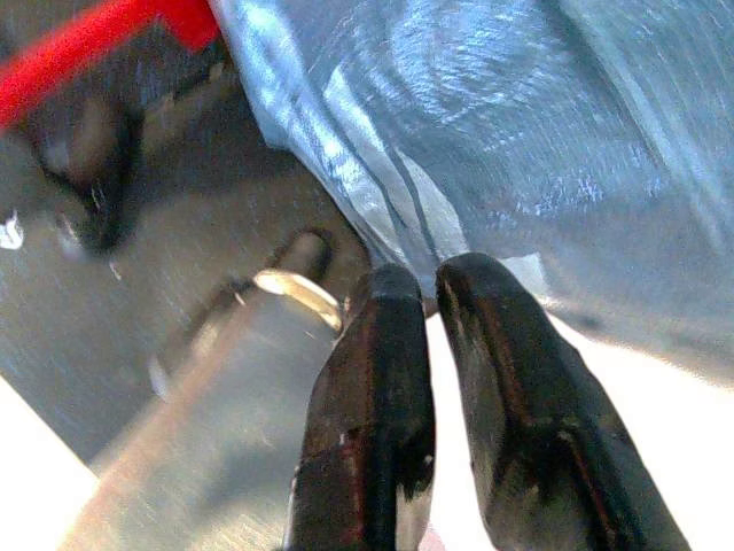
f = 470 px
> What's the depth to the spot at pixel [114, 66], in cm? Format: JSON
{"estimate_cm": 55.7}
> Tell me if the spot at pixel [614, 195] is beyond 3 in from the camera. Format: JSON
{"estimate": true}
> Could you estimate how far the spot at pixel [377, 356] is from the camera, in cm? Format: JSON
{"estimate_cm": 6.5}
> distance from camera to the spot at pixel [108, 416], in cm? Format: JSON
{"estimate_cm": 63.7}
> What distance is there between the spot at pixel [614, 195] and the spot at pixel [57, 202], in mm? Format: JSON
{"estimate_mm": 537}
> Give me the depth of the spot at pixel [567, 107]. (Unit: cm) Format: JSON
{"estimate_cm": 14.9}
